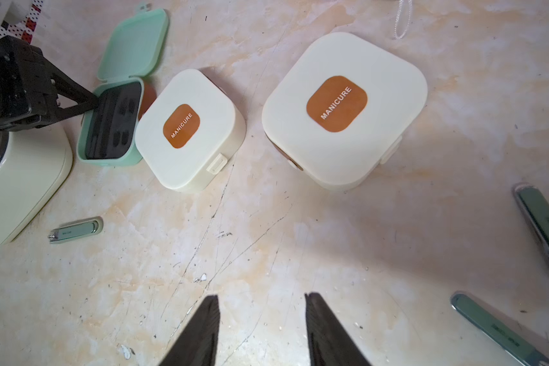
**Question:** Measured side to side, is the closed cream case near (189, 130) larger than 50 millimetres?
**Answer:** yes

